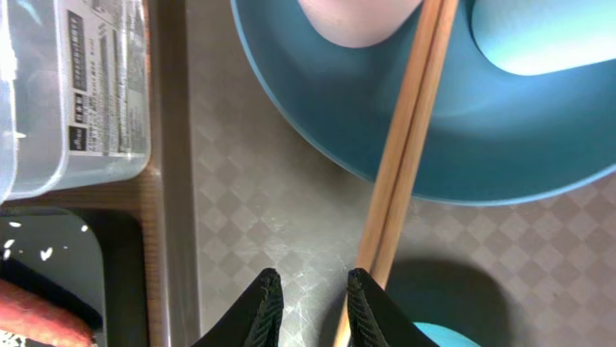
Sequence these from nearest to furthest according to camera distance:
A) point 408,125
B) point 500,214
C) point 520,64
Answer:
point 408,125, point 520,64, point 500,214

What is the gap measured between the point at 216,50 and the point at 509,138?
16.5 cm

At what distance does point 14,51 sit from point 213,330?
0.11 meters

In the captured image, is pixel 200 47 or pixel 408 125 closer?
pixel 408 125

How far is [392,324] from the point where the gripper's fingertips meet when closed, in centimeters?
3.9

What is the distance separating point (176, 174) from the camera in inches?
7.07

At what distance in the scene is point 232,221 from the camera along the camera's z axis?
0.18m

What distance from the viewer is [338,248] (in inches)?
6.97

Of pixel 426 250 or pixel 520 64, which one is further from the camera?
pixel 426 250

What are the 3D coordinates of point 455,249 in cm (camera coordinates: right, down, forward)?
(8.0, 4.1, 17.2)

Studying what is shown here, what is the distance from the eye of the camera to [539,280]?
0.556ft

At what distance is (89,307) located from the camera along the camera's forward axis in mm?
189

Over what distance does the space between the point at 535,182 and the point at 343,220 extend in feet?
0.30

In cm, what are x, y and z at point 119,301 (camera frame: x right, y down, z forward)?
(-9.7, 6.5, 15.8)

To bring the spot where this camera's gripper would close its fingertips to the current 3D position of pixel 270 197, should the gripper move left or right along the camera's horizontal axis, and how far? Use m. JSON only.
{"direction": "left", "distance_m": 0.021}

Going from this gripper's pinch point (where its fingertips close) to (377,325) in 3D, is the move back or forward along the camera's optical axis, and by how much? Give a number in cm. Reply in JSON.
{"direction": "back", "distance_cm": 3.4}

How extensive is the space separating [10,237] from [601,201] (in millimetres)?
342

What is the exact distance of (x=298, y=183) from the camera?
17.8 centimetres

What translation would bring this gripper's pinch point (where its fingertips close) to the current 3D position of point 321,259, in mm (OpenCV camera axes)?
(8, 15, 83)

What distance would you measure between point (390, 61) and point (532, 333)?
0.17 meters

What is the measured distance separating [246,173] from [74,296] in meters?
0.13

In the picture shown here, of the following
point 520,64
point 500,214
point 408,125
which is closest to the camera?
point 408,125

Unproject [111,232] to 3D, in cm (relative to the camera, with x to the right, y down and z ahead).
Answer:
(-10.3, 3.0, 16.1)

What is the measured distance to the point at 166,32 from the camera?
6.96 inches

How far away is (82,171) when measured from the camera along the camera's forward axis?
0.13m

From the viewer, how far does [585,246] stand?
16.7 cm
